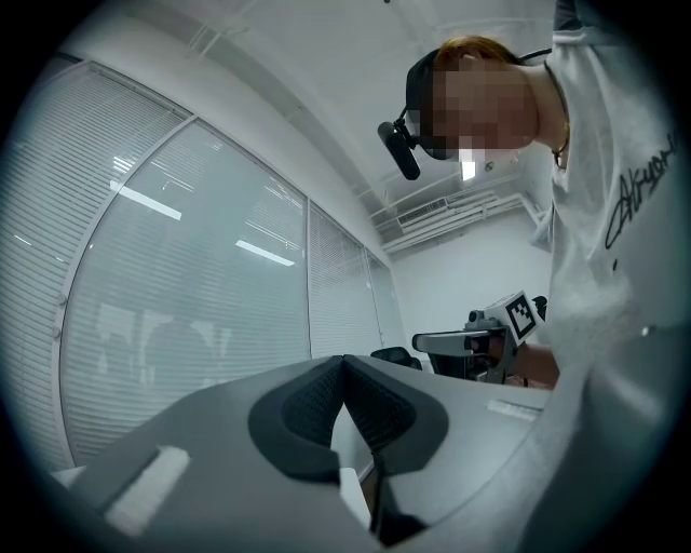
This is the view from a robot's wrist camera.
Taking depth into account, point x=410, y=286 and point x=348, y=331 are 6.8 ft apart.
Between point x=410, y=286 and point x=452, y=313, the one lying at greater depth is point x=410, y=286.
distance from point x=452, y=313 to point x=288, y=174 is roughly 9.9 ft
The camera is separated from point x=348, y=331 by 4.2 ft.
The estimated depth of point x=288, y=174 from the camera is 4.0 ft.
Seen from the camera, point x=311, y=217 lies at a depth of 4.4 ft.
